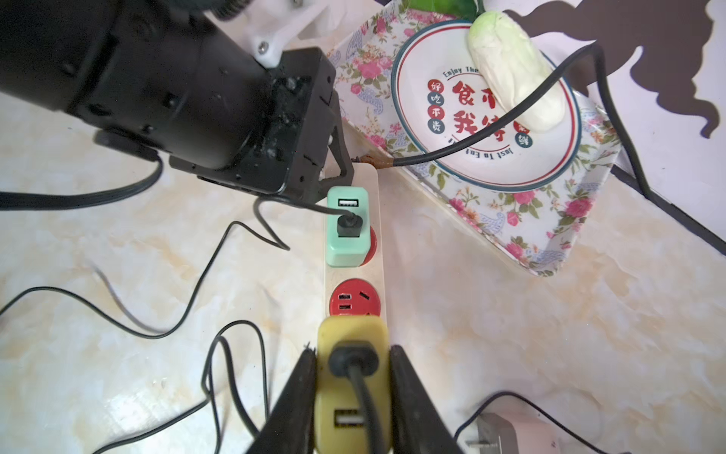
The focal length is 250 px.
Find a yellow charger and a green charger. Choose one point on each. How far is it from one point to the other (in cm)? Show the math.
Yellow charger: pixel (334, 392), depth ≈ 7.9 cm
Green charger: pixel (345, 255), depth ≈ 15.8 cm
Difference in the image plane ≈ 2.9 cm
Depth difference = 15.8 − 7.9 = 7.9 cm
Total distance = √(difference in the image plane² + depth difference²) = √(2.9² + 7.9²) = 8.4 cm
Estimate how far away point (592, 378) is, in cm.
21.3
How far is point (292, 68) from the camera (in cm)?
11.9
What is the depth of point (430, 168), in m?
0.259
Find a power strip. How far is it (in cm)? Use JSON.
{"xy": [377, 267], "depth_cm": 19.4}
